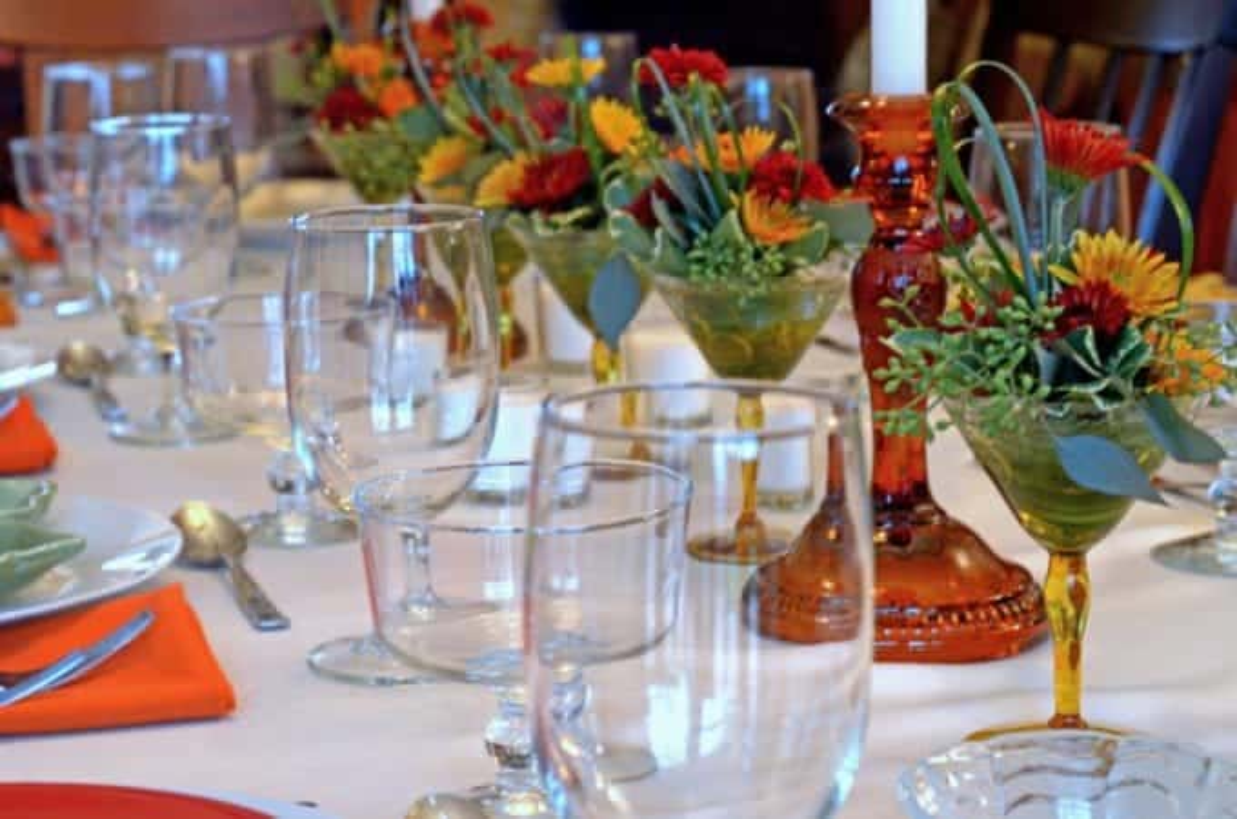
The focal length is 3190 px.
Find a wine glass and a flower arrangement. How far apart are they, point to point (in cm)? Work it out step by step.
Wine glass: at (393, 370), depth ≈ 126.1 cm
Flower arrangement: at (1057, 312), depth ≈ 109.7 cm
Offset in the image plane ≈ 24.1 cm
Depth offset = 126.1 − 109.7 = 16.4 cm
Distance = √(offset in the image plane² + depth offset²) = √(24.1² + 16.4²) = 29.2 cm
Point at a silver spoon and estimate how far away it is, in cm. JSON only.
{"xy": [226, 552], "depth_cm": 137.5}
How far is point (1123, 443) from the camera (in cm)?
110.9
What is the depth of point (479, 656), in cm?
106.0
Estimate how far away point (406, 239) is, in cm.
123.8
